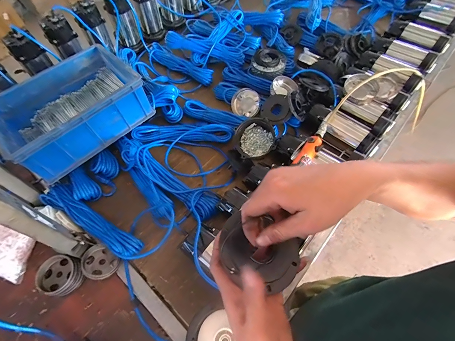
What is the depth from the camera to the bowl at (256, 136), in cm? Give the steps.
Edge pixels: (232, 139), (275, 139)
Physical span across the line of sight ≈ 13.8 cm
Span in the image = 275 − 232 = 43 px
Focal length ≈ 240 px
Depth = focal length × physical span / span in the image = 240 × 13.8 / 43 = 77.0 cm
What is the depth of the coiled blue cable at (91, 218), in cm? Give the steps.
Edge pixels: (49, 189), (138, 253)
Physical span across the line of sight ≈ 29.7 cm
Span in the image = √((138 − 49)² + (253 − 189)²) = 110 px
Depth = focal length × physical span / span in the image = 240 × 29.7 / 110 = 64.8 cm
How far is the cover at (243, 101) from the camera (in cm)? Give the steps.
Edge pixels: (246, 87), (246, 117)
Physical span across the line of sight ≈ 10.7 cm
Span in the image = 117 − 87 = 30 px
Depth = focal length × physical span / span in the image = 240 × 10.7 / 30 = 85.6 cm
